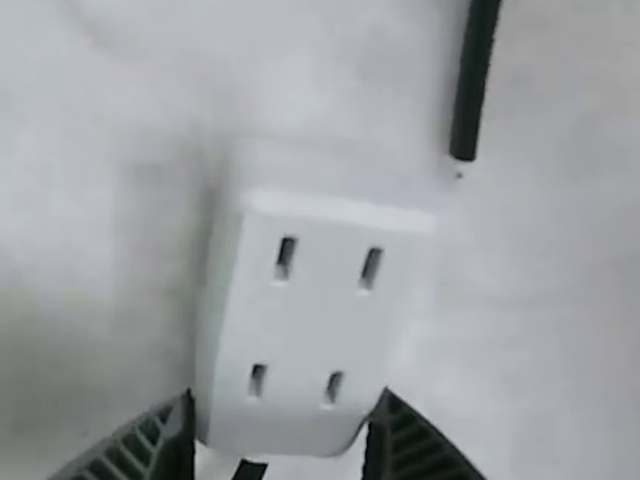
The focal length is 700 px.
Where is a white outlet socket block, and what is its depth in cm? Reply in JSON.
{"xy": [320, 232], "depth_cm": 9.6}
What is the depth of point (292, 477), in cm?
13.7
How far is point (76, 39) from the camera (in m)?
0.092
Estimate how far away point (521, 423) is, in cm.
13.2
